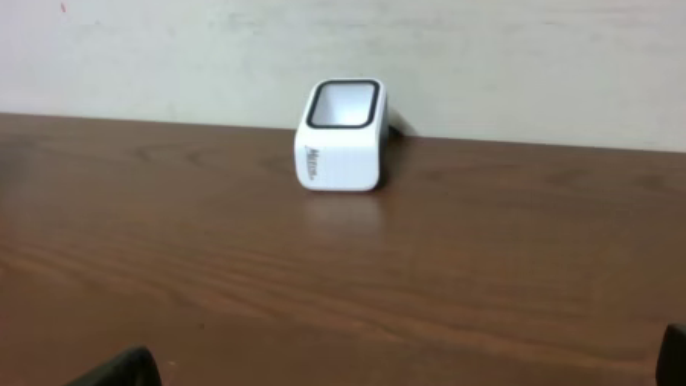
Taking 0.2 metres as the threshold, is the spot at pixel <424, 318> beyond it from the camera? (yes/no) yes
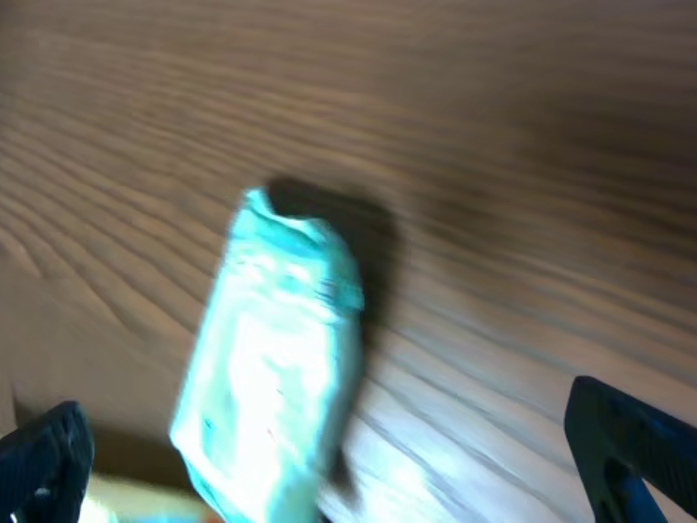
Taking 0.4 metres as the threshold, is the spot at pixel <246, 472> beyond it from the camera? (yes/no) no
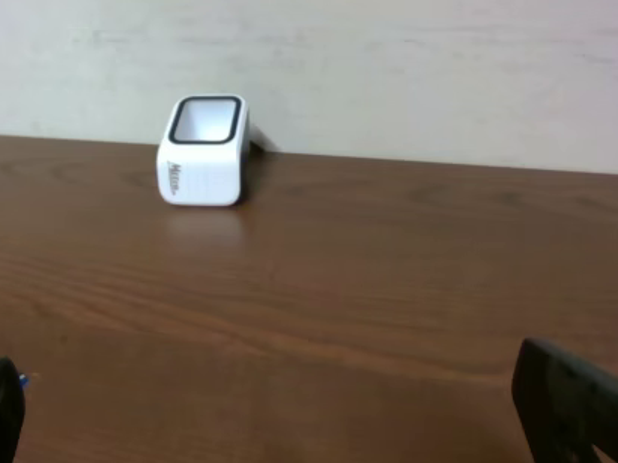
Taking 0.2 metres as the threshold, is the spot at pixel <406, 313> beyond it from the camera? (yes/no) yes
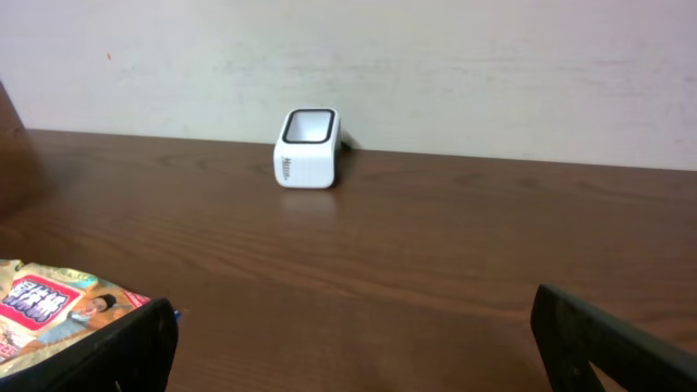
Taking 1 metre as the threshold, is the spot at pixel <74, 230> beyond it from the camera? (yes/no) no
